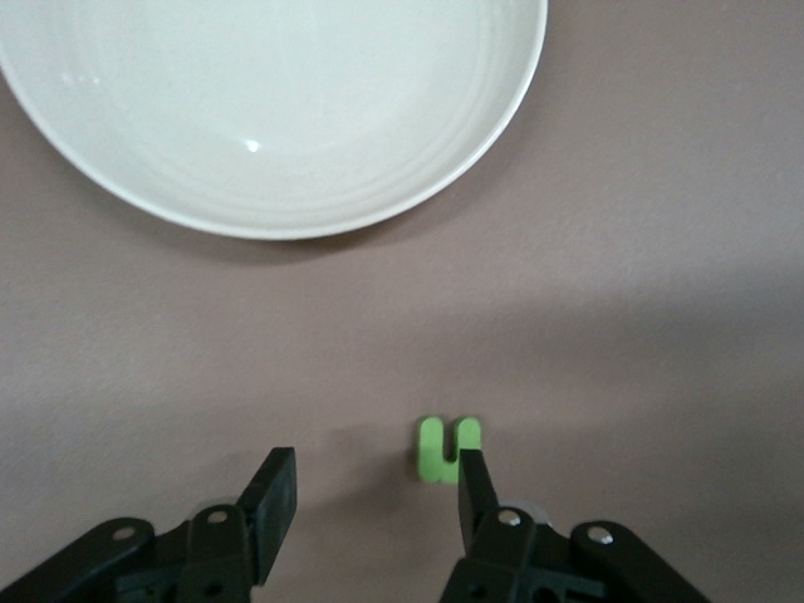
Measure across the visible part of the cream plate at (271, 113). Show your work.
Physical size ≈ 15.8 cm
Edges: (32, 119), (509, 119)
Size in the image = 509 - 32 = 477 px
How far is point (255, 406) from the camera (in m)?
0.18
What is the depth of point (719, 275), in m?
0.21
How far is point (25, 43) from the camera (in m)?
0.17
